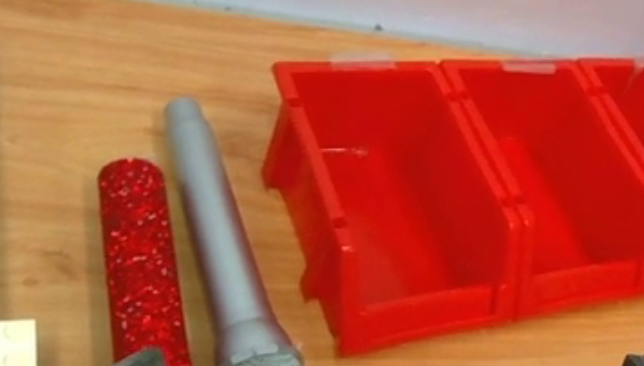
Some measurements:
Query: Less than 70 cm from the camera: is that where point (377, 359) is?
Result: yes
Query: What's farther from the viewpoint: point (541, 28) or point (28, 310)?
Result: point (541, 28)
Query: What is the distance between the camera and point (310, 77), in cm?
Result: 51.1 cm
